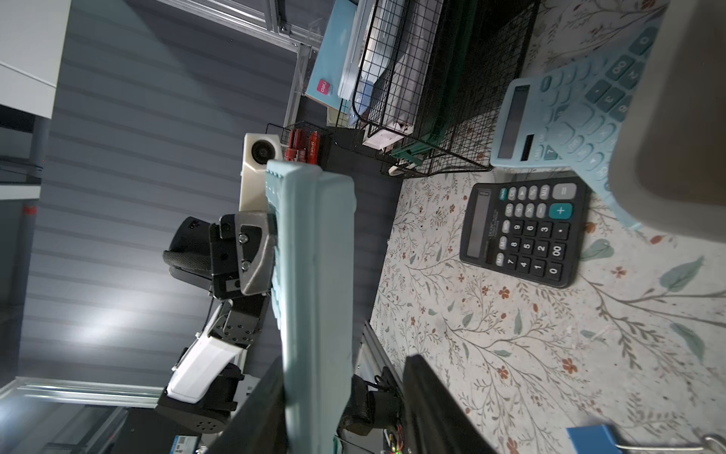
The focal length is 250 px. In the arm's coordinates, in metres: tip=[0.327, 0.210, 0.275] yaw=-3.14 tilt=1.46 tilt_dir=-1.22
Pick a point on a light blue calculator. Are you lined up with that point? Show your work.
Light blue calculator: at (563, 112)
Spot straight below the gripper: right of the image
Gap right in the image: about 0.041 m, after correcting for the viewing angle (in raw pixels, the point is left of the landing spot)
Gap up in the image: about 0.270 m
Image right, in the arm's axes = (cos(yaw), sin(yaw)) = (cos(-3.14), sin(-3.14)) = (-1.000, -0.002)
Image up, in the arm's axes = (-sin(yaw), cos(yaw)) = (0.002, -1.000)
Move = gap right * image right + gap up * image up = 0.041 * (-1.000, -0.002) + 0.270 * (0.002, -1.000) = (-0.040, -0.270) m
Goal = tip + move = (0.327, 0.210) + (-0.040, -0.270) = (0.287, -0.060) m
Distance to move = sqrt((-0.040)^2 + (-0.270)^2) = 0.273 m
Lined up (within 0.02 m)? 0.273 >= 0.02, so no
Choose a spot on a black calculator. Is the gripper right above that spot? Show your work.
Black calculator: at (523, 218)
Spot straight below the gripper: right of the image
Gap right in the image: about -0.062 m
Gap up in the image: about 0.202 m
Image right, in the arm's axes = (cos(yaw), sin(yaw)) = (cos(-3.14), sin(-3.14)) = (-1.000, -0.002)
Image up, in the arm's axes = (-sin(yaw), cos(yaw)) = (0.002, -1.000)
Move = gap right * image right + gap up * image up = -0.062 * (-1.000, -0.002) + 0.202 * (0.002, -1.000) = (0.062, -0.202) m
Goal = tip + move = (0.327, 0.210) + (0.062, -0.202) = (0.389, 0.008) m
Distance to move = sqrt(0.062^2 + (-0.202)^2) = 0.211 m
Lined up (within 0.02 m)? 0.211 >= 0.02, so no
